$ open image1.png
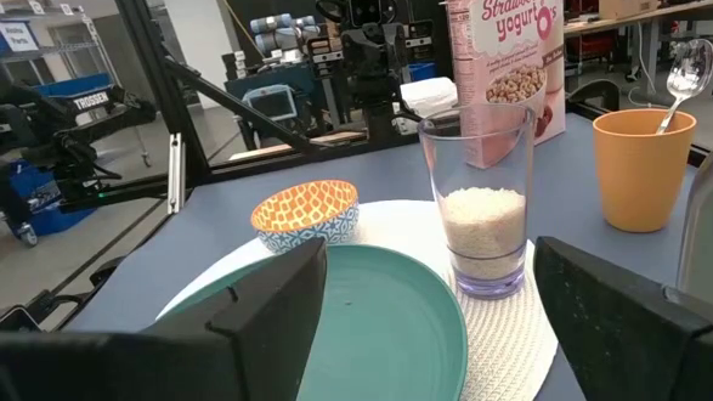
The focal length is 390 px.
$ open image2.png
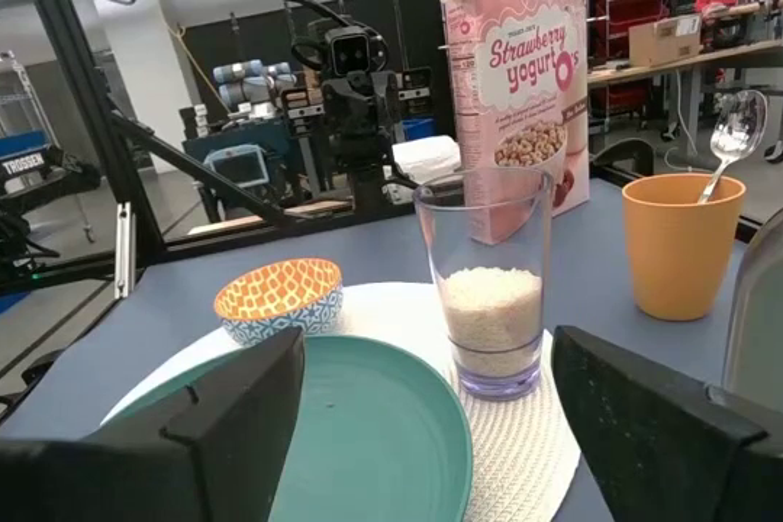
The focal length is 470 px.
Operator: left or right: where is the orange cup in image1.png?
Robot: right
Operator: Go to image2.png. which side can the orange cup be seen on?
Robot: right
